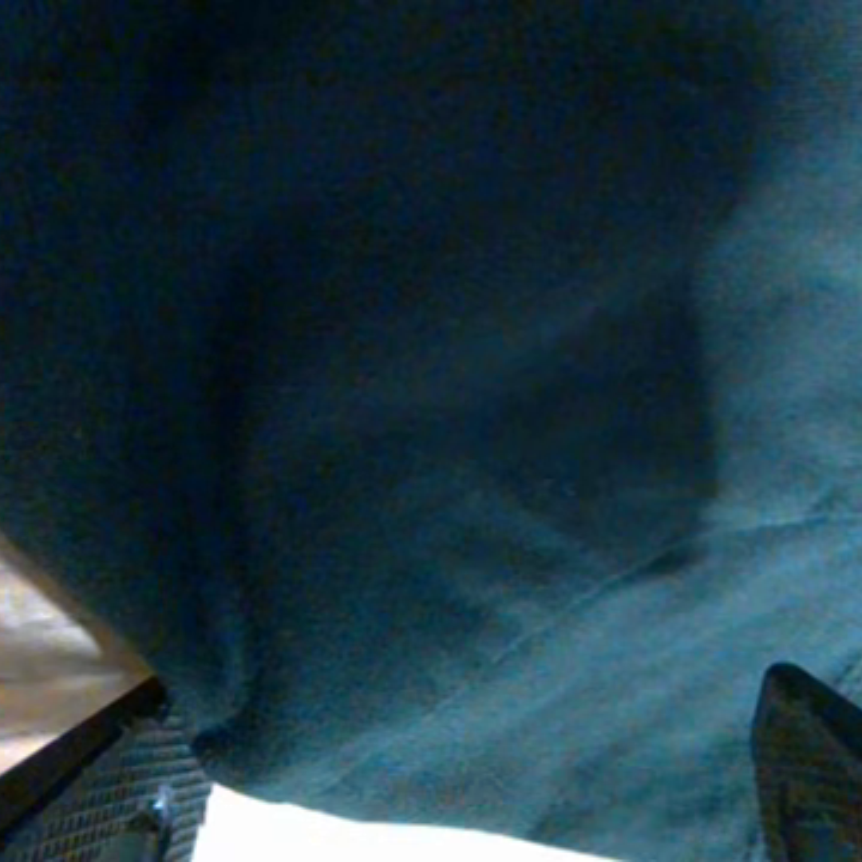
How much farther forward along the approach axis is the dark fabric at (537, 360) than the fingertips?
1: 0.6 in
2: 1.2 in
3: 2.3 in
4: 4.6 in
1: 0.6 in
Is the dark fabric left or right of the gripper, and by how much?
right by 0.3 in
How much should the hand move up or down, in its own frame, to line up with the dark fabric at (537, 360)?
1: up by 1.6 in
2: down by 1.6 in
1: up by 1.6 in
